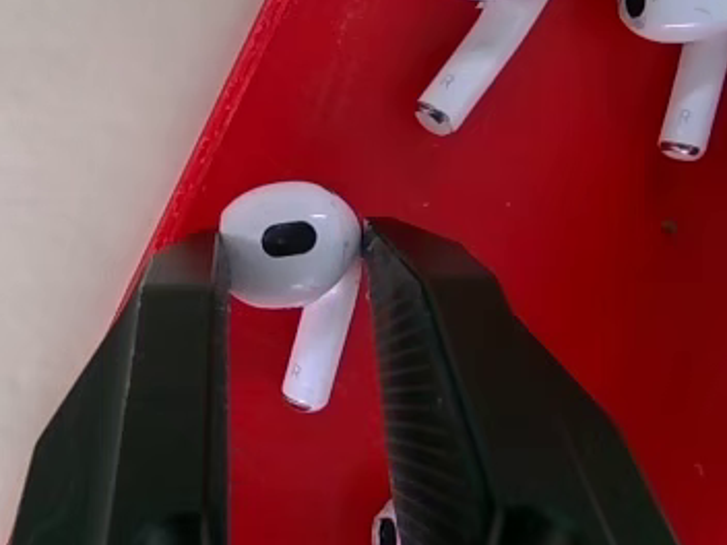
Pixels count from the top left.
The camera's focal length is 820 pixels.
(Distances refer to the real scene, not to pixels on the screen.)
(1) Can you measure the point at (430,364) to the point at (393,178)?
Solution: 2.2 inches.
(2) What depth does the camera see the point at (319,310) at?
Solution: 4.7 inches.
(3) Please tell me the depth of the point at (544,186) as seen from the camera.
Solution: 5.3 inches.
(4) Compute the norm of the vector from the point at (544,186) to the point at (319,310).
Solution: 1.7 inches.
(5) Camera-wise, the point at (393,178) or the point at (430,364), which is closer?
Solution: The point at (430,364).
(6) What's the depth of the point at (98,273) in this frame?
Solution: 4.3 inches.
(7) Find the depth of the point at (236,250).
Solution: 4.0 inches.
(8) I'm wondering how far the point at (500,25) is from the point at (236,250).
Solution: 2.0 inches.
